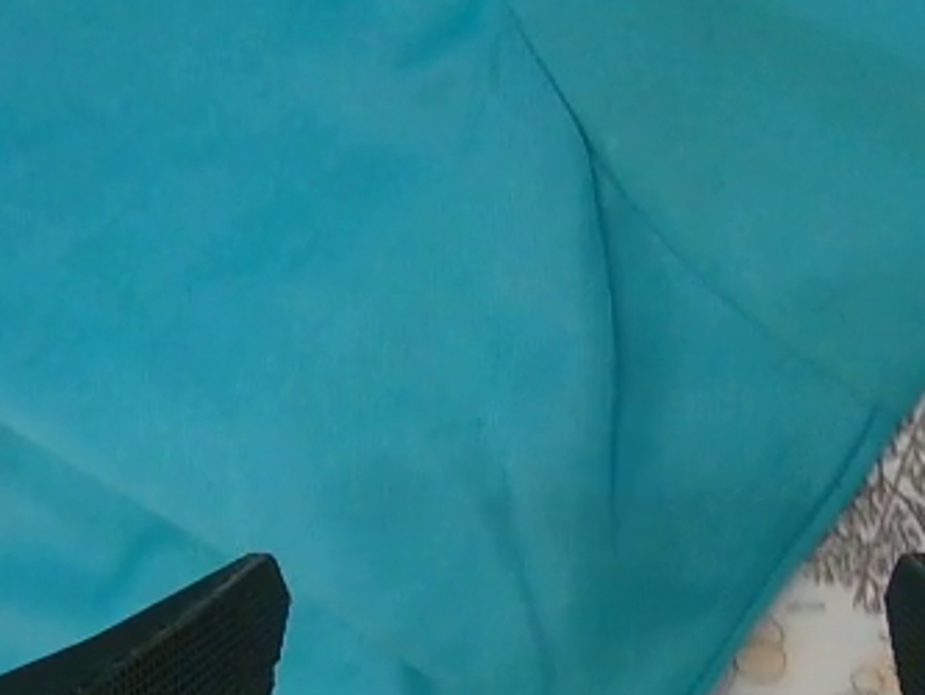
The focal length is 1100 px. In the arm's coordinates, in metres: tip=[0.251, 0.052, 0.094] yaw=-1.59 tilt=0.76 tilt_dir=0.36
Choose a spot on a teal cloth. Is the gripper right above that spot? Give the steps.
Teal cloth: at (440, 182)
Where the gripper would land: (717, 467)
Gap right in the picture ≈ -0.060 m
Gap up in the picture ≈ 0.057 m
Picture right, in the arm's axes = (cos(yaw), sin(yaw)) = (cos(-1.59), sin(-1.59)) = (-0.019, -1.000)
Picture up, in the arm's axes = (-sin(yaw), cos(yaw)) = (1.000, -0.019)
Move = gap right × picture right + gap up × picture up = -0.060 × (-0.019, -1.000) + 0.057 × (1.000, -0.019) = (0.058, 0.059) m
Goal = tip + move = (0.251, 0.052) + (0.058, 0.059) = (0.309, 0.111) m
Length of the move = √(0.058² + 0.059²) = 0.083 m
Lined up (within 0.02 m)? 0.083 ≥ 0.02, so no
